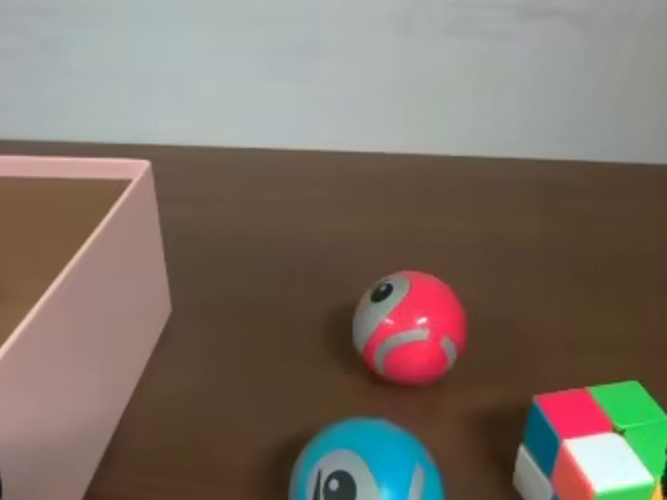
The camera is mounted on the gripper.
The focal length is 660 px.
> The spot at pixel 544,415 is how far from the camera (cm)? Say it as you would aloud.
Twenty-eight centimetres.
> Distance of the spot at pixel 185,369 from the lens (cm)? Say it as you would aloud.
Thirty-seven centimetres.
> What's the distance to the spot at pixel 185,310 from the camera position (cm)? Say it as you would aloud.
Forty-one centimetres.
> When you look at this picture and think about how far things are from the camera, which would you say is nearer, the spot at pixel 550,367 or the spot at pixel 94,304?
The spot at pixel 94,304.
